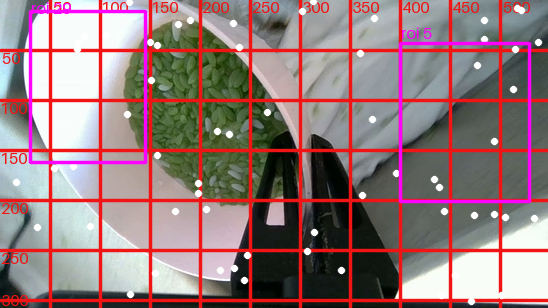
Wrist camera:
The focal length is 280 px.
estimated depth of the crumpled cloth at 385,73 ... 33 cm
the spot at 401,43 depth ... 32 cm
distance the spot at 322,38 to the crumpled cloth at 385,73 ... 9 cm
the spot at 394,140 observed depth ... 35 cm
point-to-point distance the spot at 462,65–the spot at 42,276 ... 62 cm
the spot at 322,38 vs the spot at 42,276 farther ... The spot at 42,276
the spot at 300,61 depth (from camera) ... 35 cm
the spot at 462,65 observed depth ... 31 cm
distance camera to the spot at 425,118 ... 33 cm
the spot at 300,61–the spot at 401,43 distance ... 12 cm
